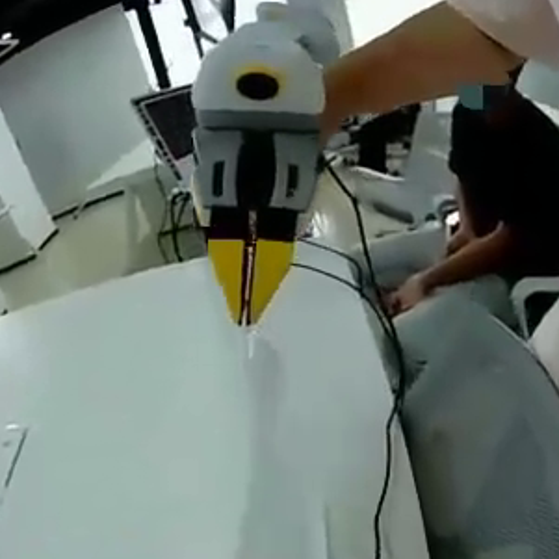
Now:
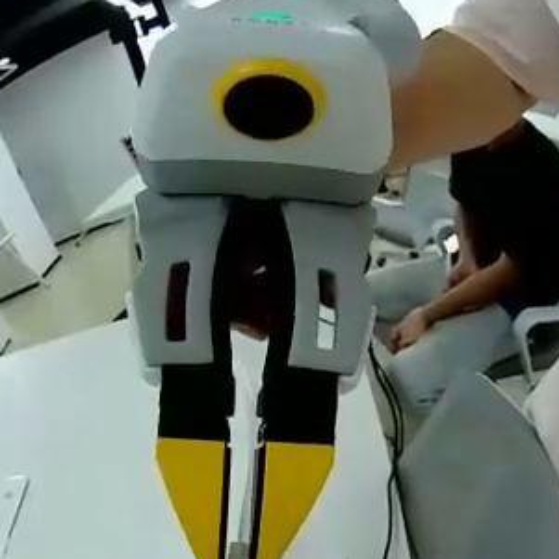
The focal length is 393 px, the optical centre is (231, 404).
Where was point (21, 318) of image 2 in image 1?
[17, 289]
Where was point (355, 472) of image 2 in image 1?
[357, 414]
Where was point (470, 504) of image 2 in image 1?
[477, 436]
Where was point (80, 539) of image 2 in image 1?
[79, 482]
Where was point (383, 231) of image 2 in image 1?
[382, 205]
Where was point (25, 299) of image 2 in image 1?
[21, 272]
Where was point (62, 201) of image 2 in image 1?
[60, 174]
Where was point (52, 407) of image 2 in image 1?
[52, 359]
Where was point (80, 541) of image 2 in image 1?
[79, 484]
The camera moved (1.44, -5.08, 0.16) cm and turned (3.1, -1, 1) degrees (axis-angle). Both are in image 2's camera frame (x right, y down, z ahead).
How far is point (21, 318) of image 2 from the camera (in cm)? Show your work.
Match in image 1: (17, 289)
Lens distortion: too large to triangulate
Depth by eye ≈ 323.6 cm
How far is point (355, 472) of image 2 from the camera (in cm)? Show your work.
Match in image 1: (357, 414)
Lens distortion: too large to triangulate
Depth by eye ≈ 46.0 cm
